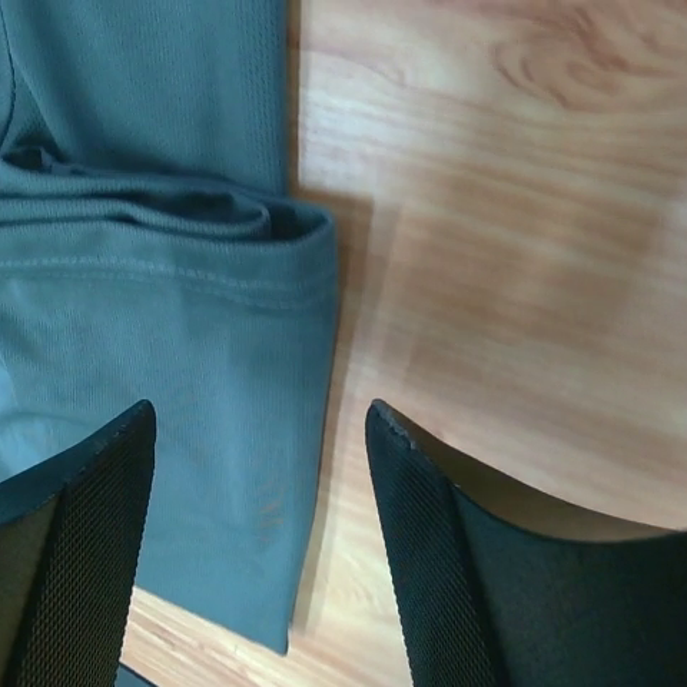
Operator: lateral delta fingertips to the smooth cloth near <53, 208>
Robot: Just about 5.8 cm to the left.
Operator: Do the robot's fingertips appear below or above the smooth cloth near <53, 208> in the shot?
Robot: The robot's fingertips appear below the smooth cloth near <53, 208> in the shot.
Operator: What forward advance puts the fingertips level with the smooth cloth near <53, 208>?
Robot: 4.8 cm ahead.
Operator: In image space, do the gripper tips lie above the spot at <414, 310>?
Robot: No.
